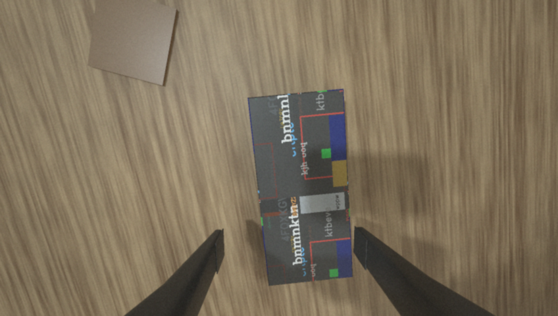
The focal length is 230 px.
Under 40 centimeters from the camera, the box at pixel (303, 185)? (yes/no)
yes
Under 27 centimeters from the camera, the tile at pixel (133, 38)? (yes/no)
yes
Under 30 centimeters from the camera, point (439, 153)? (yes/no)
yes
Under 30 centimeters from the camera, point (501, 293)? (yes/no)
yes
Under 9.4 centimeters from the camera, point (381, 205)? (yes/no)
no
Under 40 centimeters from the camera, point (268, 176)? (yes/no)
yes
